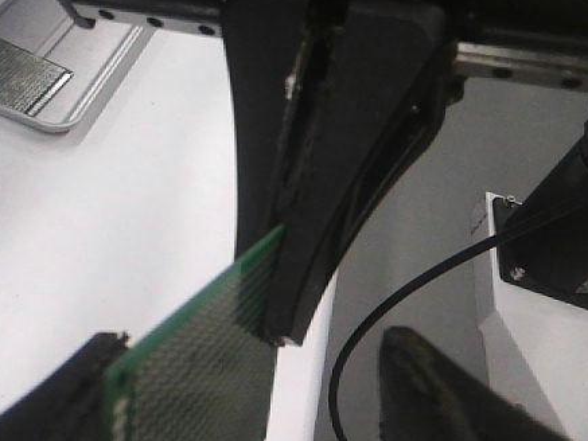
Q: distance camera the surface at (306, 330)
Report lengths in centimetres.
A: around 14.8 cm
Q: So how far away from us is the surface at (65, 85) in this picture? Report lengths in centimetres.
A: around 42.8 cm
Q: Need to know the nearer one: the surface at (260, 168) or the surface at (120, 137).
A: the surface at (260, 168)
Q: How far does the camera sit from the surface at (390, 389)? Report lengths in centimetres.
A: around 11.4 cm
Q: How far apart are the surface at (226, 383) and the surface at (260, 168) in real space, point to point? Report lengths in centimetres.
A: around 4.6 cm
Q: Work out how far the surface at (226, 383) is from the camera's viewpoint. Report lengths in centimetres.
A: around 12.7 cm
